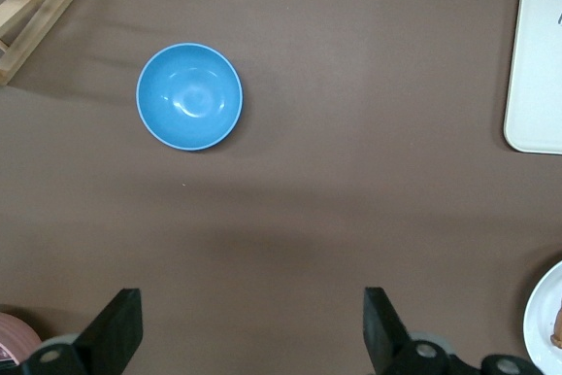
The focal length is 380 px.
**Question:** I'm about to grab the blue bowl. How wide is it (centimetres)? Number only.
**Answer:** 13.3

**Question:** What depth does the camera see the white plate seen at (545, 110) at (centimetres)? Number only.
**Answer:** 52.7

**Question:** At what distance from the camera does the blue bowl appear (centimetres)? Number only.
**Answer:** 50.8

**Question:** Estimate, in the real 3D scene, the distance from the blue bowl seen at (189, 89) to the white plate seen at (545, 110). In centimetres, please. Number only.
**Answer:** 49.8

